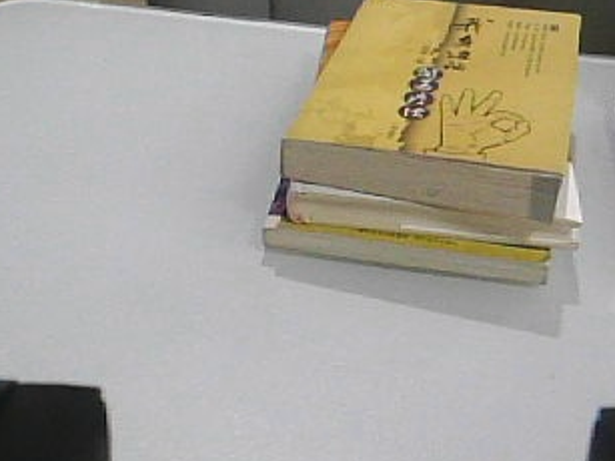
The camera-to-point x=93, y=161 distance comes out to 60 centimeters.
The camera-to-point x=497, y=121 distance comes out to 52 centimeters.
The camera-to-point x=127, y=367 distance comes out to 45 centimeters.
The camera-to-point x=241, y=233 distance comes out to 54 centimeters.
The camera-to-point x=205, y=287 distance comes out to 50 centimeters.
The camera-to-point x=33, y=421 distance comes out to 10 centimeters.
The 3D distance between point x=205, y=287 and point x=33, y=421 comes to 41 centimeters.
